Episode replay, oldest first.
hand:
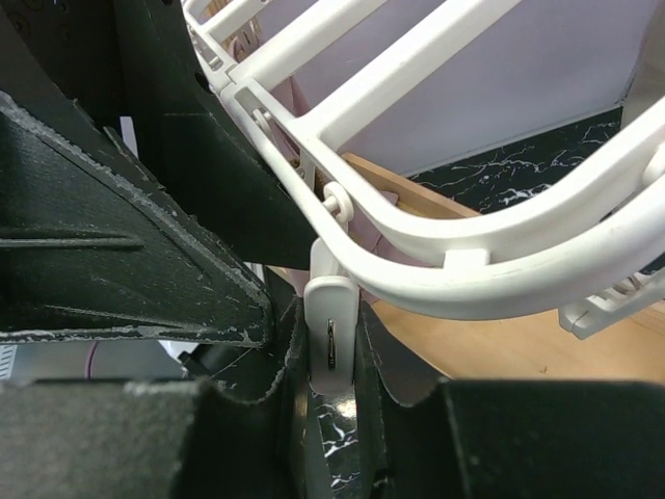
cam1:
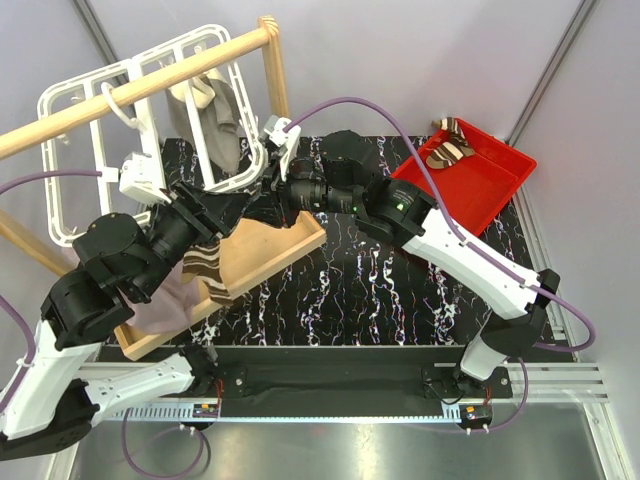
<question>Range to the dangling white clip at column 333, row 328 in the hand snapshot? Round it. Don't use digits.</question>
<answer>Twelve centimetres.</answer>
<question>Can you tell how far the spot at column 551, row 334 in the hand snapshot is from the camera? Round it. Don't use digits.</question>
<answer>Fifty-two centimetres.</answer>
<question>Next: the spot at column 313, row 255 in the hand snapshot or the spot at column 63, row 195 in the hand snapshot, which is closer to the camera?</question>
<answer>The spot at column 63, row 195 in the hand snapshot.</answer>
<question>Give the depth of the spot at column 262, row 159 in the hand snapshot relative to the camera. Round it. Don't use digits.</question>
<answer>Fourteen centimetres.</answer>
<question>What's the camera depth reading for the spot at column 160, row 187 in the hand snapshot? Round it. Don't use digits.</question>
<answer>Nine centimetres.</answer>
